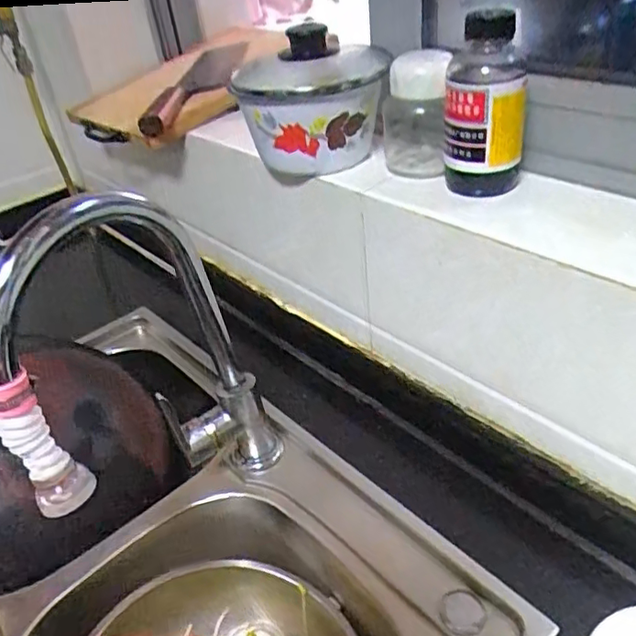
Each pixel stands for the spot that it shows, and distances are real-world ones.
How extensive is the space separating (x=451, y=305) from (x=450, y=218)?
85mm

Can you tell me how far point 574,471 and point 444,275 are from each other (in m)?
0.210

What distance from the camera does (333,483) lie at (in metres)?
0.621

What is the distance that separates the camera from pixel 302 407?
752 millimetres

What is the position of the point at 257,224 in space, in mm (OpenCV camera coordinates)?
(-95, -147, 914)

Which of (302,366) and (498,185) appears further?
(302,366)

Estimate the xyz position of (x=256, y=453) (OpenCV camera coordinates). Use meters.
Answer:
(-0.071, 0.156, 0.667)

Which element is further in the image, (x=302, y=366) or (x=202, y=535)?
(x=302, y=366)

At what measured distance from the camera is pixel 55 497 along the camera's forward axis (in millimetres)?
419

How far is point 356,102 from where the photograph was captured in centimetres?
55.0

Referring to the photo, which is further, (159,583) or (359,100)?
(159,583)

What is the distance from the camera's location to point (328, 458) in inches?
25.00

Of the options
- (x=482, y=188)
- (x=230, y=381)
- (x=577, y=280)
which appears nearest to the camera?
(x=577, y=280)

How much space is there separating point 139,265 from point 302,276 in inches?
24.17

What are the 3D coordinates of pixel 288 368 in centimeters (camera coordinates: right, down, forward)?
(-4.1, 7.0, 79.5)

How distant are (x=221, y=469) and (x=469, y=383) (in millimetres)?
305

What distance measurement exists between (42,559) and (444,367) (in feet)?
1.519

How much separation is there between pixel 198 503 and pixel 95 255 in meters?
0.810

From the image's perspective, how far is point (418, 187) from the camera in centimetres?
55.3

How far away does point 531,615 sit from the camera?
48.1 cm

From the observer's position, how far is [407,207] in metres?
0.516

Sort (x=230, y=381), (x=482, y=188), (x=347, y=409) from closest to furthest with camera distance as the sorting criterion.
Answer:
1. (x=482, y=188)
2. (x=230, y=381)
3. (x=347, y=409)

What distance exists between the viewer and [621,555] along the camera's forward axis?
0.508 meters
